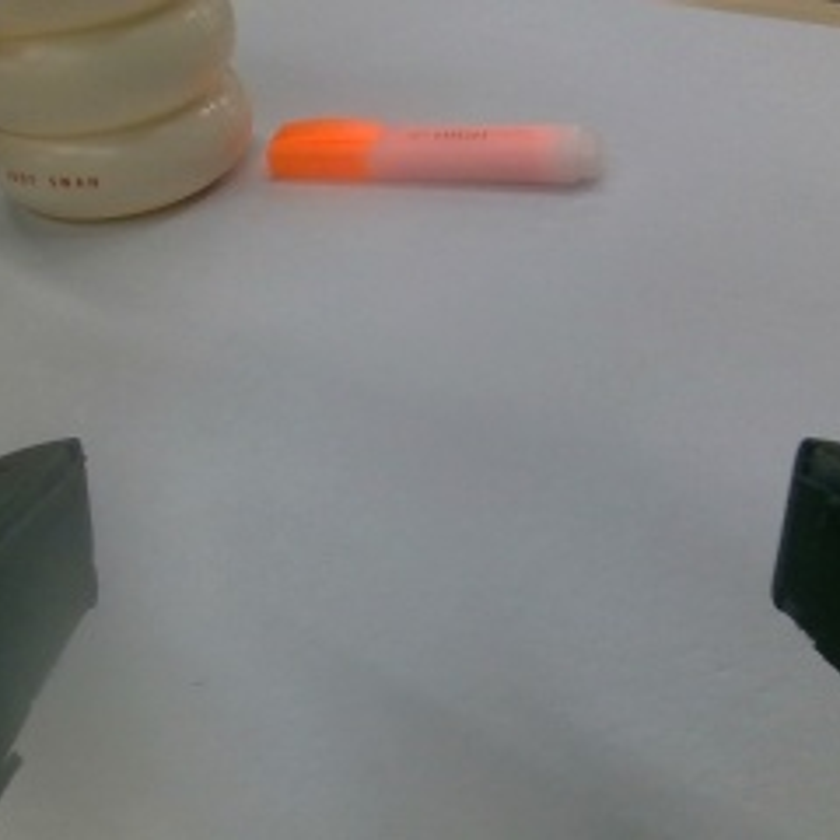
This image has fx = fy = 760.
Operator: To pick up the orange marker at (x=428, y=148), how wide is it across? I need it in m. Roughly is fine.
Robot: Somewhere near 0.02m.
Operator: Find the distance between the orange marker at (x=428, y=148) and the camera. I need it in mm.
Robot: Approximately 268mm.
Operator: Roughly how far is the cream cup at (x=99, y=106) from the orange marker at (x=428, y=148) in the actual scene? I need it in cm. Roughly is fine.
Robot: Roughly 11cm.
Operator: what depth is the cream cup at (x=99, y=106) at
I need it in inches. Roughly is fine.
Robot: It's roughly 10in from the lens.
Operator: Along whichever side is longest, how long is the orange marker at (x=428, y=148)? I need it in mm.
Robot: I'd say 119mm.
